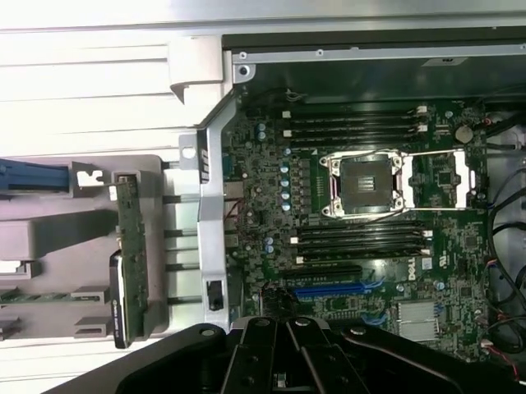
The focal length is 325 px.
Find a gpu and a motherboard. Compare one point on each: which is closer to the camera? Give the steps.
Gpu: pixel (128, 264), depth ≈ 30.3 cm
Motherboard: pixel (362, 213), depth ≈ 36.2 cm
Compare the depths: 30.3 < 36.2
Closer: gpu
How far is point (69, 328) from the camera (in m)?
0.368
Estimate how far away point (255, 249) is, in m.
0.361
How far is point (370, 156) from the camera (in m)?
0.360
